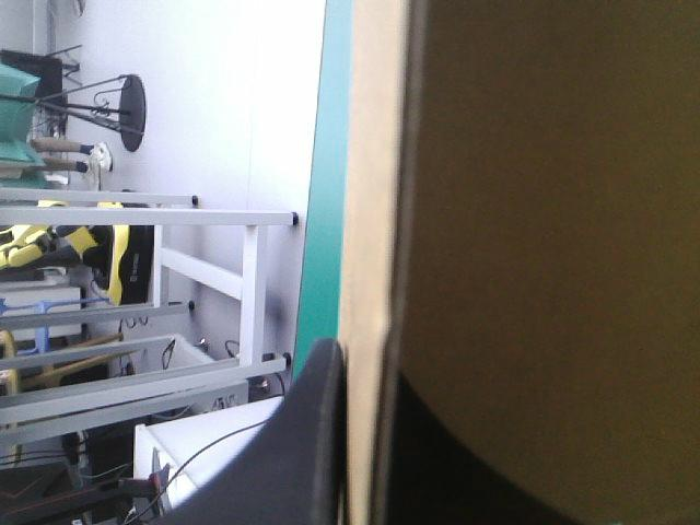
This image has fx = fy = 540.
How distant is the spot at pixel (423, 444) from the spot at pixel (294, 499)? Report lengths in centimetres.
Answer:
2.1
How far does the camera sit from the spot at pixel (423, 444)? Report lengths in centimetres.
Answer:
7.6
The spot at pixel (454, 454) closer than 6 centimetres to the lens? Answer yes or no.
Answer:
no
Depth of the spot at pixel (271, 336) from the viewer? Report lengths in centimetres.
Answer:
202.6
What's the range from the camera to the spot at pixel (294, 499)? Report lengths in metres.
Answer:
0.063
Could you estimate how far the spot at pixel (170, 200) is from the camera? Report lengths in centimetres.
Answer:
256.5
